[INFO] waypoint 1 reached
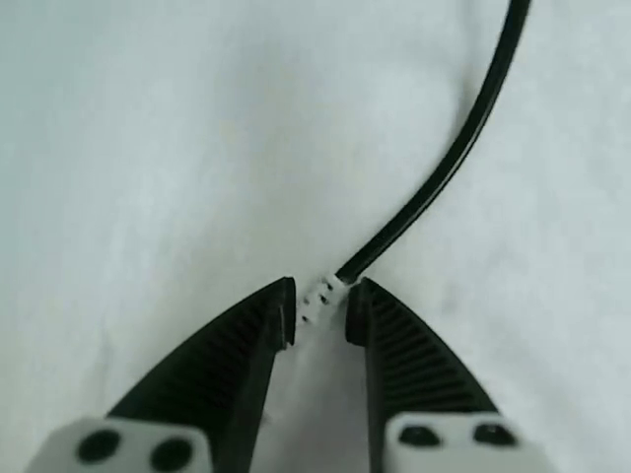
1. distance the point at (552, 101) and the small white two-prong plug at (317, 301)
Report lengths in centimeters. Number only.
9.2
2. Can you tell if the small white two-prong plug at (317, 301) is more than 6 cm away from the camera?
Yep
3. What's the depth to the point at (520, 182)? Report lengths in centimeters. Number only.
13.0
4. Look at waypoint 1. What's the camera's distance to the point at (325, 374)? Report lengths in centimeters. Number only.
14.4
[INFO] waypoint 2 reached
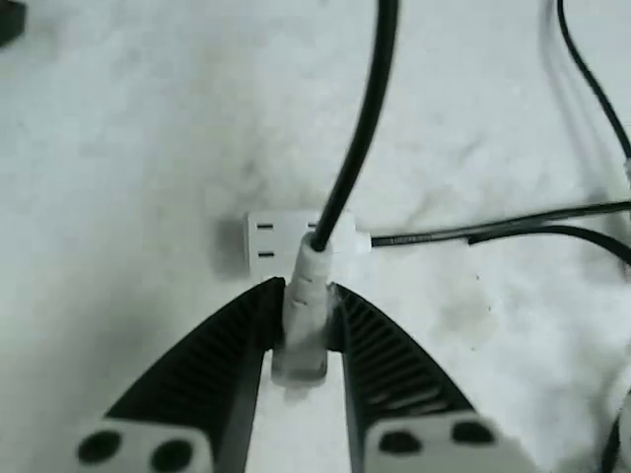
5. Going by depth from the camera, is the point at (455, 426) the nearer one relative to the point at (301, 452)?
Yep
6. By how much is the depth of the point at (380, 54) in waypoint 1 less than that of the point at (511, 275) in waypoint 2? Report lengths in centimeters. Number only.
6.3
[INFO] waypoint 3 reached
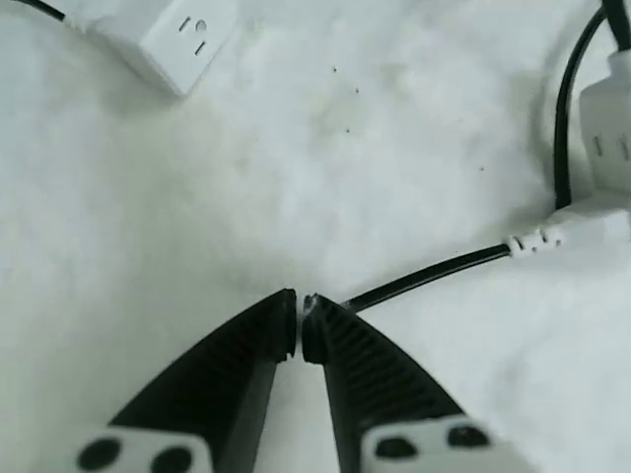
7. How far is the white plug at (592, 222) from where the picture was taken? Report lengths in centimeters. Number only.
14.5
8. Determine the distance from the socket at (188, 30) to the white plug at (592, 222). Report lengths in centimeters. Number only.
15.9
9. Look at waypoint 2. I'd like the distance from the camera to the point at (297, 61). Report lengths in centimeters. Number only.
24.7
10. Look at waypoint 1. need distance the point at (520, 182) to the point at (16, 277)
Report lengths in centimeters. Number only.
22.3
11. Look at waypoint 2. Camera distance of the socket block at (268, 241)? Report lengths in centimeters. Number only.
20.4
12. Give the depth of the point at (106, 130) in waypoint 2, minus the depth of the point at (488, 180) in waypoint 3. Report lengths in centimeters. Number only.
6.5
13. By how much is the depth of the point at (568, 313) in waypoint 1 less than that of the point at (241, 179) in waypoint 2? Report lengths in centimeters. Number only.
10.6
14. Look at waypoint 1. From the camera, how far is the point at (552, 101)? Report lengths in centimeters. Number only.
12.9
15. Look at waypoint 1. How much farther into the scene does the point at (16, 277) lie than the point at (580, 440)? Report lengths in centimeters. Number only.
10.5
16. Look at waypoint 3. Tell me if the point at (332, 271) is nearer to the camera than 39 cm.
Yep
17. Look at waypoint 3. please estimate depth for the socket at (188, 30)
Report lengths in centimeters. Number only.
17.2
